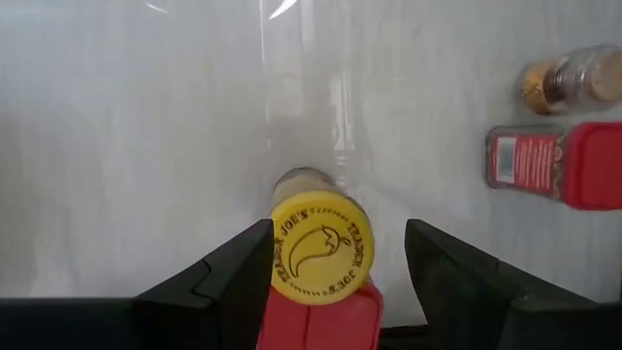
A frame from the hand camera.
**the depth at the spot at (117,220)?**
0.231 meters

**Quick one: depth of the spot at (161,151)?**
0.227 meters

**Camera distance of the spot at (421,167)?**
0.242 meters

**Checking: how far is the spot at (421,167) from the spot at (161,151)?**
0.188 meters

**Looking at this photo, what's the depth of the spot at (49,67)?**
0.215 meters

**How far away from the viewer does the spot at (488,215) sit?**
0.251 meters

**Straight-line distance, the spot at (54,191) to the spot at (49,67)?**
0.084 meters

